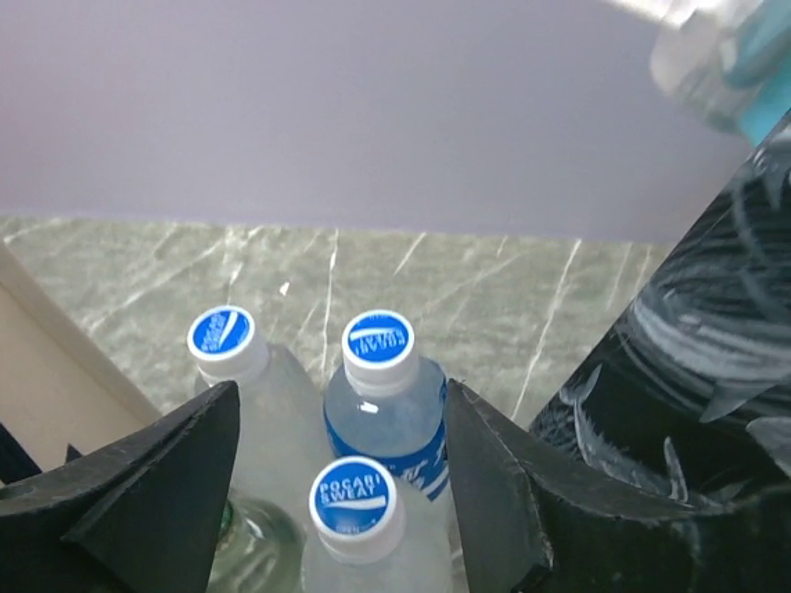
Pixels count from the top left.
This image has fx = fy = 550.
Q1. Of the bag seen at (22,359) and the Pocari Sweat bottle seen at (377,567), which would the gripper's fingertips have to travel farther to reach?
A1. the bag

Q2. From the camera's viewpoint, is the beverage bottle seen at (385,394) to the left of the gripper? Return a boolean.
A2. false

Q3. i'm wondering: would 2.7 cm forward take the fingertips past the beverage bottle seen at (385,394)? Return a boolean.
A3. false

Q4. Toward the beverage bottle seen at (385,394) in the image: is the Pocari Sweat bottle seen at (377,567) moved up or down?
A4. up

